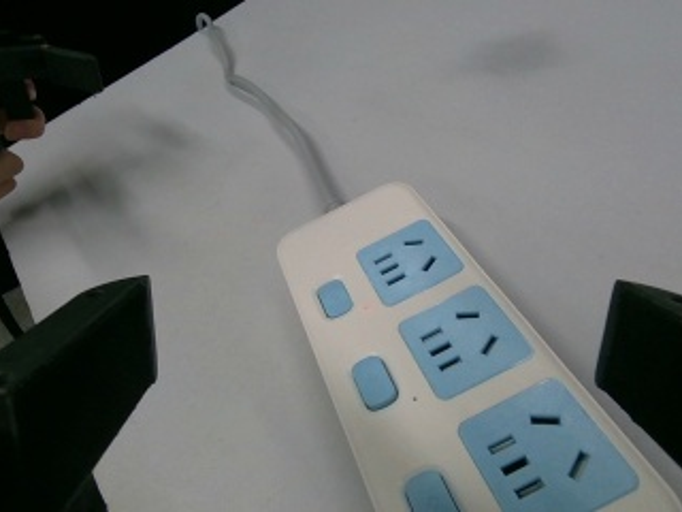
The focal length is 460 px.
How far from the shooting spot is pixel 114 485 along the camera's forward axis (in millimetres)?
193

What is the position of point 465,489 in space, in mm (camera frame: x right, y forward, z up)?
(34, 127, -64)

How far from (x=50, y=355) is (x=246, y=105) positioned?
353 mm

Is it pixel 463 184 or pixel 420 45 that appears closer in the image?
pixel 463 184

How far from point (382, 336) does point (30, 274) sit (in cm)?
28.1

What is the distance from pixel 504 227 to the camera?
0.715ft

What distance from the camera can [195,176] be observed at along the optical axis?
1.098 ft

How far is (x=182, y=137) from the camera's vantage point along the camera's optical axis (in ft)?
1.253

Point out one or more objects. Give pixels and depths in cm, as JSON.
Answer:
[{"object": "strip", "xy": [452, 361], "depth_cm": 15.3}]

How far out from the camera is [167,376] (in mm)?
222

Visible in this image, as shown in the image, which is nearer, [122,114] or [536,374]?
[536,374]

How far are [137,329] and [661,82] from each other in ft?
0.930

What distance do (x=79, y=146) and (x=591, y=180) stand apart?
43.8 centimetres

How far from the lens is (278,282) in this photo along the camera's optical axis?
0.240m

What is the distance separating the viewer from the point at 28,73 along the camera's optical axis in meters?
0.304

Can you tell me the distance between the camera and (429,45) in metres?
0.352

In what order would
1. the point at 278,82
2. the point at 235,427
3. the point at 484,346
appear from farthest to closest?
the point at 278,82 → the point at 235,427 → the point at 484,346

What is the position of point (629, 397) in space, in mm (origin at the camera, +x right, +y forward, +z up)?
(54, 87, -26)
